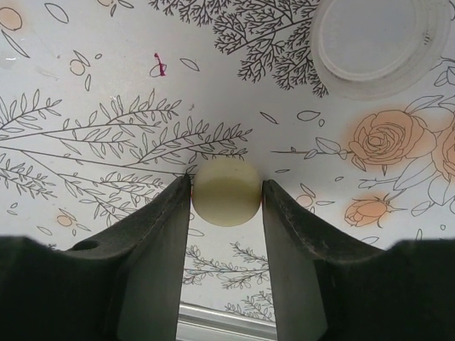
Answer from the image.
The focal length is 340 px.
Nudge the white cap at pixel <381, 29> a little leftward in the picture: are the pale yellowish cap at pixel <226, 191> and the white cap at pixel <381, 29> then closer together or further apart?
closer together
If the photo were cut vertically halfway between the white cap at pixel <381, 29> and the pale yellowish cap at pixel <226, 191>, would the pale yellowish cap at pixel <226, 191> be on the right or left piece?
left
